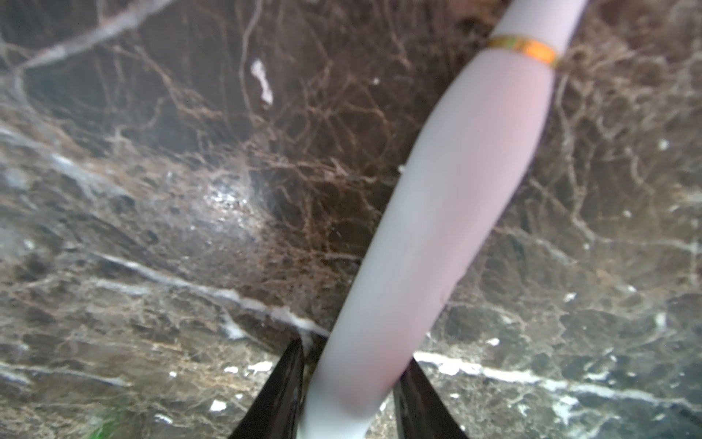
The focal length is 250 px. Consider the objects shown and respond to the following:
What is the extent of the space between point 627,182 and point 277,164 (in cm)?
10.5

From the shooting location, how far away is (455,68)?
6.2 centimetres

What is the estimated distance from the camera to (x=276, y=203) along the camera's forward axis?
0.073 metres

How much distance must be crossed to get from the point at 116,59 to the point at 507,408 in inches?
7.25

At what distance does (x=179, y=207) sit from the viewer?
0.072 m

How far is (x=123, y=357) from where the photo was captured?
9.3 centimetres

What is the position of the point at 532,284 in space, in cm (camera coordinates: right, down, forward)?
(6.7, 2.4, 8.7)

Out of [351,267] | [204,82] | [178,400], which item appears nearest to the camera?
[204,82]

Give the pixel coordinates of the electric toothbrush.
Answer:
(455, 190)

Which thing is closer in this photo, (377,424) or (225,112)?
(225,112)

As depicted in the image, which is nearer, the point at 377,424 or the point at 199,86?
the point at 199,86

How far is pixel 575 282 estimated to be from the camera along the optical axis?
0.088 m

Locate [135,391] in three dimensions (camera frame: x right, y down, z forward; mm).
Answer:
(-86, 68, 100)

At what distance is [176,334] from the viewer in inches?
3.55

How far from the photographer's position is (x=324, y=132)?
6.6 centimetres

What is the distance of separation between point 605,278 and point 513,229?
0.043m

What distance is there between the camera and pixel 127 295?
0.083m

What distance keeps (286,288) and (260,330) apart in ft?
0.068
